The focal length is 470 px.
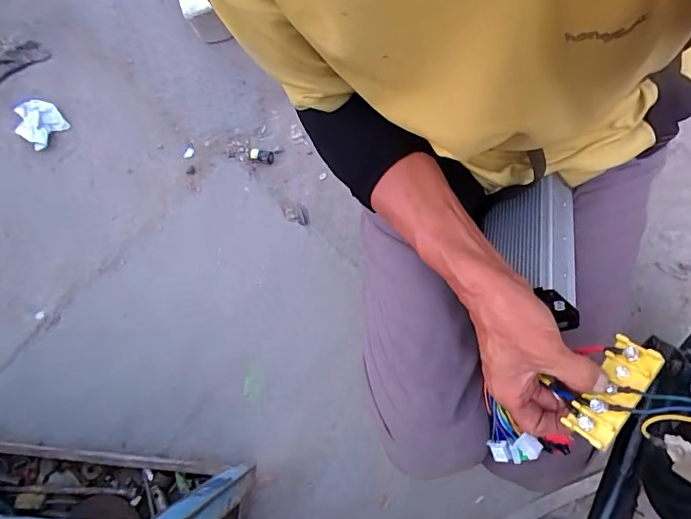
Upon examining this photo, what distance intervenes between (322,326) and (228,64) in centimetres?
58.5

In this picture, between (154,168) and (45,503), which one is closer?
(45,503)

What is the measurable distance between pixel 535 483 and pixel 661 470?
294 mm

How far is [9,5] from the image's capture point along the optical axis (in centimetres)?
110.8

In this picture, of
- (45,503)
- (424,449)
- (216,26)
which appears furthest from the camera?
(216,26)

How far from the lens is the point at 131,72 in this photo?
1.068 metres

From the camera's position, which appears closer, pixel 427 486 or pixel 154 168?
pixel 427 486

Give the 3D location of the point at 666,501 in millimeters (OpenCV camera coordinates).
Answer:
(439, 330, 588)

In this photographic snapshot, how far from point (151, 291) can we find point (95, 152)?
1.039ft

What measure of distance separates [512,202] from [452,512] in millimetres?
598

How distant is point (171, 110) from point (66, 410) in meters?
0.614

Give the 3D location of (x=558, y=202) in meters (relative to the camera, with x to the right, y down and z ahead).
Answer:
(0.226, -0.060, 0.477)

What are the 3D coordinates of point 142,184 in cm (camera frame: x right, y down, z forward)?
(-40.3, -15.0, 101.9)

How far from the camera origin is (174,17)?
1065 millimetres

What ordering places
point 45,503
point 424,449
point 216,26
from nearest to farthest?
point 424,449, point 45,503, point 216,26

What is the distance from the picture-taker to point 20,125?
3.467 feet

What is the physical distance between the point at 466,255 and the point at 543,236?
0.124 metres

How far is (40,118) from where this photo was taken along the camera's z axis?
104.4 centimetres

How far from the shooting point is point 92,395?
93.5 cm

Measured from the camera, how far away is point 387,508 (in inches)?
31.61

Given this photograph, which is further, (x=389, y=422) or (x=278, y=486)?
(x=278, y=486)

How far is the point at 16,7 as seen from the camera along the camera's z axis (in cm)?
110.8

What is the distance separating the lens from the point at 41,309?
3.243 ft
